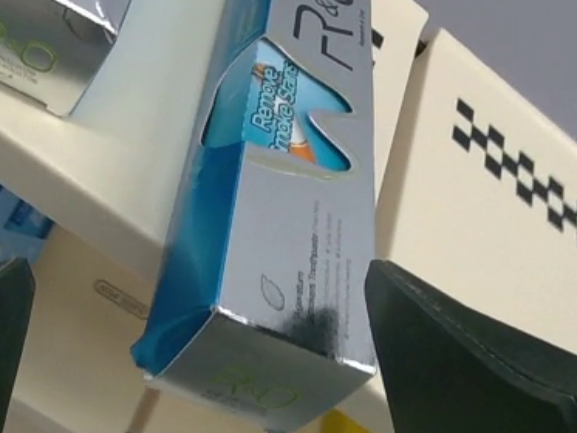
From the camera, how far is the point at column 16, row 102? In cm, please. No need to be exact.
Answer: 17
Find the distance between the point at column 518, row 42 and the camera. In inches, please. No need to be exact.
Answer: 21
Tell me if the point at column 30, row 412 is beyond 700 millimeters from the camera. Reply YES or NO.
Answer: NO
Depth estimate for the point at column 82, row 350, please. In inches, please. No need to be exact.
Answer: 14
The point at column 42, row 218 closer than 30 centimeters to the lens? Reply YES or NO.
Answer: NO
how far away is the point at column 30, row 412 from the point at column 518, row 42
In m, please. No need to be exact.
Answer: 0.47
